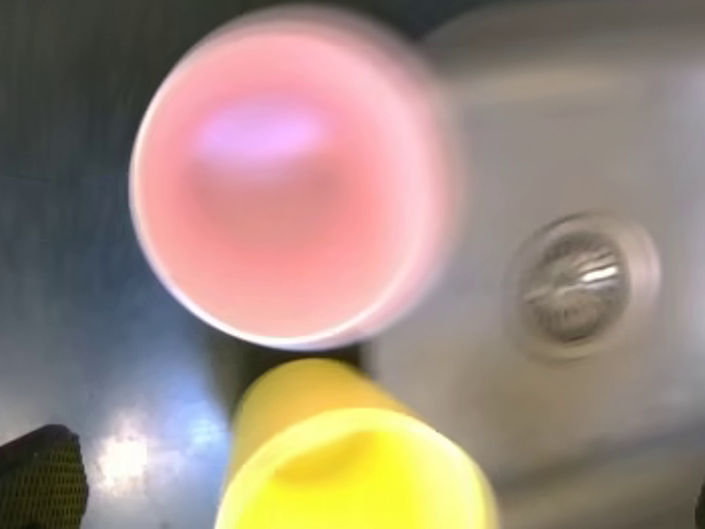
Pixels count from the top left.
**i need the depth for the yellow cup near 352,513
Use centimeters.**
23.8 centimeters

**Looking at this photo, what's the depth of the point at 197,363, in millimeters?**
248 millimeters

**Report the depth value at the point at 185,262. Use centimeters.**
16.7 centimeters

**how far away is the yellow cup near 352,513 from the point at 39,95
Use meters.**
0.183 meters

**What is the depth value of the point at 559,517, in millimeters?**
320 millimeters

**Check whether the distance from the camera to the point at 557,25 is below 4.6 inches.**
No

